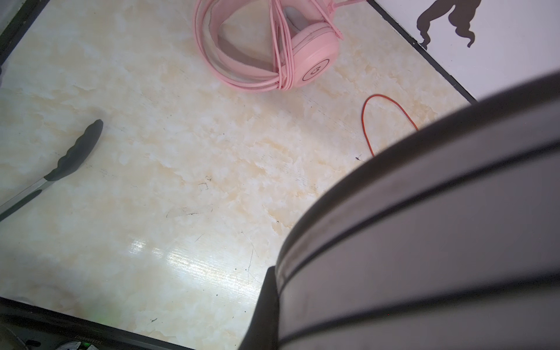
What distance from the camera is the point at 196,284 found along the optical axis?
12.71 inches

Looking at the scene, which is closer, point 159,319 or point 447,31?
point 159,319

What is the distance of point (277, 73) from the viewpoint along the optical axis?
1.007ft

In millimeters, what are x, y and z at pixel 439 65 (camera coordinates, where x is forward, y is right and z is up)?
(507, 405, 244)

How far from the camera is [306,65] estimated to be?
0.960 ft

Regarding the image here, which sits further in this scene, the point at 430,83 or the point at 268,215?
the point at 430,83

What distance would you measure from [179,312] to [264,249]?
160 mm

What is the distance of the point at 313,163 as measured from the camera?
1.262ft

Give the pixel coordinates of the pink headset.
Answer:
(273, 54)

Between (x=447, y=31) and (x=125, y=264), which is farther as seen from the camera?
(x=447, y=31)

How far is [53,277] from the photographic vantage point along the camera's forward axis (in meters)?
0.270

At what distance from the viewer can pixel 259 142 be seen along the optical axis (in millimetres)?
353

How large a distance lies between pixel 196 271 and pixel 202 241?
0.045 m

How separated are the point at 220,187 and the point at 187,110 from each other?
129 mm

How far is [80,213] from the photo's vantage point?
10.93 inches

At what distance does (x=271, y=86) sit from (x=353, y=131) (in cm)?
19.5

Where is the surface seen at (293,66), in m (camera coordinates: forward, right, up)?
(0.292, 0.015, 0.140)

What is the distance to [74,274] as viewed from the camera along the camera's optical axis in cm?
27.6
